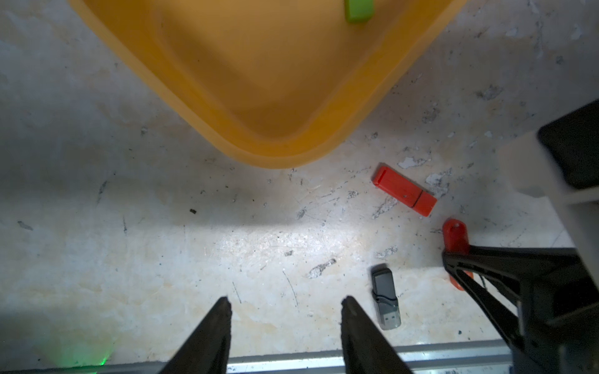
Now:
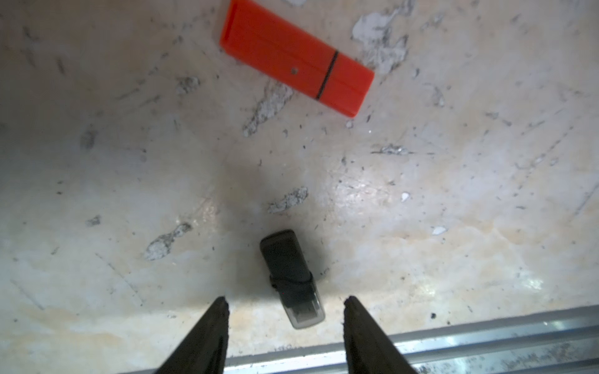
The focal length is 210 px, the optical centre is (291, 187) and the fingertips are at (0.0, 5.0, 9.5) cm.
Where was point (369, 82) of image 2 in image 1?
[434, 203]
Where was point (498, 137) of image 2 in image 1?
[491, 230]
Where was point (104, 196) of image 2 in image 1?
[299, 241]
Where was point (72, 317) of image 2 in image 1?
[254, 310]
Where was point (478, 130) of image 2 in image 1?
[481, 226]
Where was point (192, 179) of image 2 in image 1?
[343, 236]
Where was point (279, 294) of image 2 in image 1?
[378, 305]
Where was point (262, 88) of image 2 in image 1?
[384, 198]
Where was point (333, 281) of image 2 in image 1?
[404, 302]
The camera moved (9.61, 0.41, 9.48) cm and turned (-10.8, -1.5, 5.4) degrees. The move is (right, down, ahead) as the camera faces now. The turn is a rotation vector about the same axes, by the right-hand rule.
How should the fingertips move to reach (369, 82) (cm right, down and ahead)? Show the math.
Same point in image 1: (434, 203)
Lens distortion: small
Corrected for the turn = (434, 203) rotated by (10.8, 1.5, -5.4) degrees = (443, 149)
Disparity in x = 443 - 369 = 74 px
Pixels from centre = 443 - 291 = 152 px
Depth = (focal length * move right - pixels from centre * move ahead) / disparity = (210 * 9.61 - 152 * 9.48) / 74 = (2018.1 - 1440.96) / 74 = 577.14 / 74 = 7.8 cm
Right of the camera ~ 2.9 cm
Down from the camera ~ -3.7 cm
From the fingertips = (right, down, depth) - fingertips = (2.9, -3.7, 7.8) - (0.0, 5.0, 9.5) = (2.9, -8.7, -1.7) cm
Is that point where the fingertips would close? no
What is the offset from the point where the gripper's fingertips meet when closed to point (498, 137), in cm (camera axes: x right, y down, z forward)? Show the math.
Same point in image 1: (491, 230)
Lens distortion: small, but non-square pixels can throw off triangulation
Depth ~ 9.5 cm
Right of the camera = (x - centre x) * depth / focal length = (498 - 291) * 9.5 / 210 = 9.4 cm
Down from the camera = (y - centre y) * depth / focal length = (137 - 187) * 9.5 / 210 = -2.3 cm
From the fingertips = (right, down, depth) - fingertips = (9.4, -2.3, 9.5) - (0.0, 5.0, 9.5) = (9.4, -7.3, 0.0) cm
Is that point where the fingertips would close? no
